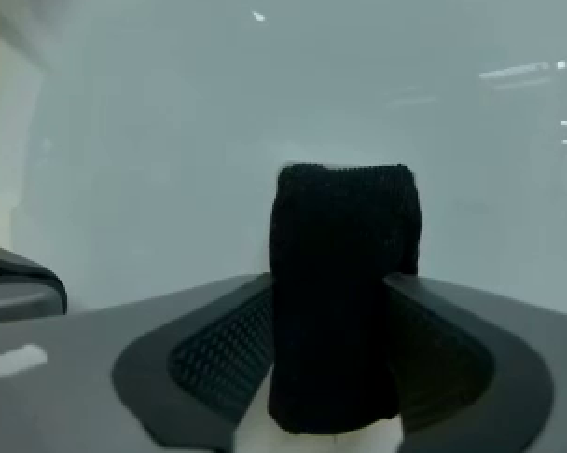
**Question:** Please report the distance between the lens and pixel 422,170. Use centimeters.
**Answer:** 12.7 cm.

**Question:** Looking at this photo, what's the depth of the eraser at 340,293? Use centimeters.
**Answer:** 11.3 cm.

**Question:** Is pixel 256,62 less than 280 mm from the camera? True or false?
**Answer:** True.

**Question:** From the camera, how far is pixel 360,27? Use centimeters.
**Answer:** 11.4 cm.

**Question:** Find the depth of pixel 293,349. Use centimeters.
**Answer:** 12.2 cm.

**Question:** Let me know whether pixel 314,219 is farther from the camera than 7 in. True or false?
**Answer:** False.

